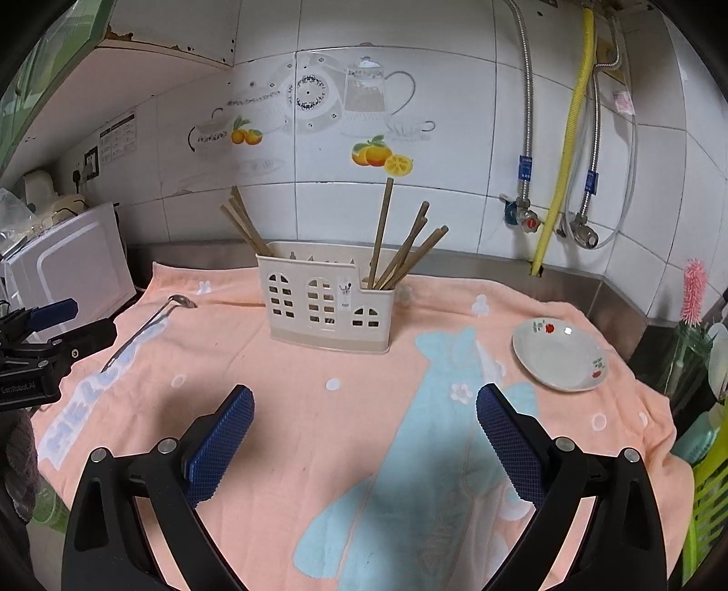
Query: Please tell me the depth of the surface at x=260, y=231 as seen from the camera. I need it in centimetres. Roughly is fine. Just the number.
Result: 50
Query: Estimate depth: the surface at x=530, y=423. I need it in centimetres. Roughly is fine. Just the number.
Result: 8
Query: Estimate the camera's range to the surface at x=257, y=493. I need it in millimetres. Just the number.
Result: 224
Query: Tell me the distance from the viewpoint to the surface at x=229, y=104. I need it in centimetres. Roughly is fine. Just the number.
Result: 36
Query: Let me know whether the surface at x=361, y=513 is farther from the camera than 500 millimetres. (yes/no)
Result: no
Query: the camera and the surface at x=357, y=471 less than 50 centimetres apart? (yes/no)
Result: yes
